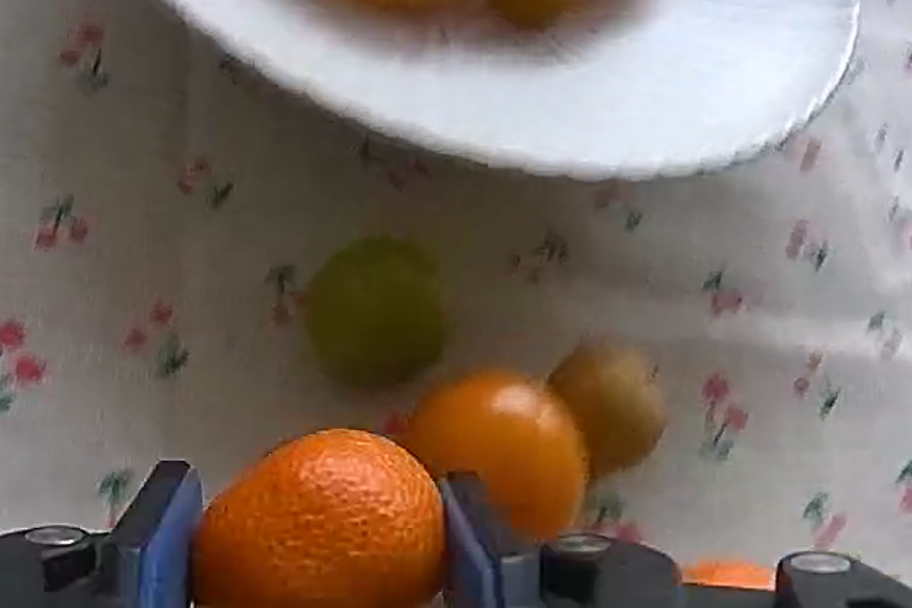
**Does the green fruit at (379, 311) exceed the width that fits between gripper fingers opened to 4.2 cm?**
No

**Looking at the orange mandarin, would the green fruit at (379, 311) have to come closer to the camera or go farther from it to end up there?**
closer

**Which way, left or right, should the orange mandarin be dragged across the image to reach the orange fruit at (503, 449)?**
right

